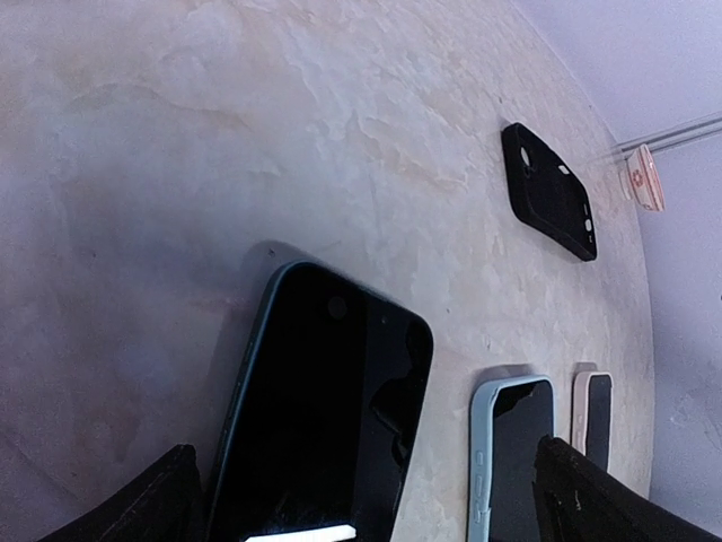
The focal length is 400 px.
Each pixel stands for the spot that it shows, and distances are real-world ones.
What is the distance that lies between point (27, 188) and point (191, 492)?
93mm

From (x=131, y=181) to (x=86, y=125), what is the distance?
2.3cm

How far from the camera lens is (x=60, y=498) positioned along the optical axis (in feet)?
0.23

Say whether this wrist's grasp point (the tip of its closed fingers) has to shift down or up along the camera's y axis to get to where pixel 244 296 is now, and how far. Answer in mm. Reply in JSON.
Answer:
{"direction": "up", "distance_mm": 43}

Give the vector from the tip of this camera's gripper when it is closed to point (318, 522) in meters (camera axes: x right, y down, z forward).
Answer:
(-0.015, 0.030, 0.017)

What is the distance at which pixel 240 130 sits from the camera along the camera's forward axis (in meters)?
0.13

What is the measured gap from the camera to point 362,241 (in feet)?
0.51

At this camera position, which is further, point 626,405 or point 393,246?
point 626,405

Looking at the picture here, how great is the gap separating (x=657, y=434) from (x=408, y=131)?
720 millimetres

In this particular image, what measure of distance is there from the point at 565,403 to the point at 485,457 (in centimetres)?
13.0

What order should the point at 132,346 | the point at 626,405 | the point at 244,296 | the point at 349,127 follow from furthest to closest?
the point at 626,405
the point at 349,127
the point at 244,296
the point at 132,346

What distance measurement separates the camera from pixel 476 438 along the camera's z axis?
171 millimetres

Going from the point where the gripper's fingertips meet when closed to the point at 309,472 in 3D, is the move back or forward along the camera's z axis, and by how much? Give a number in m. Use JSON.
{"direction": "forward", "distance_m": 0.019}

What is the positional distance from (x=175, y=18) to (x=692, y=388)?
82.3 cm

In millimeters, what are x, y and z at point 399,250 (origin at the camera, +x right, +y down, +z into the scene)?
(16, -9, 167)

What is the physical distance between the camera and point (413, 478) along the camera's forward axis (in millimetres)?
149

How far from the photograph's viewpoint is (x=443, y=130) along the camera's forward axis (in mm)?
208

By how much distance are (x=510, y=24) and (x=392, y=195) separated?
0.33 m

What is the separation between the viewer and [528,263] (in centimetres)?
24.5

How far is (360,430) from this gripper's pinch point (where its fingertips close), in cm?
3.5

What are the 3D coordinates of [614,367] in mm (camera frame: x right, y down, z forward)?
(263, 100, 352)

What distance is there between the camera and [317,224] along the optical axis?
142 millimetres

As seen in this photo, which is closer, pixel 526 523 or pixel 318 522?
pixel 318 522

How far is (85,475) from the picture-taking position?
0.252 ft

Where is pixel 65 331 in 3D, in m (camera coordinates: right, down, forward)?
(-0.076, 0.015, 0.082)

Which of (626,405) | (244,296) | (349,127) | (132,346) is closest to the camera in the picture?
(132,346)

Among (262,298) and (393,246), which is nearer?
(262,298)
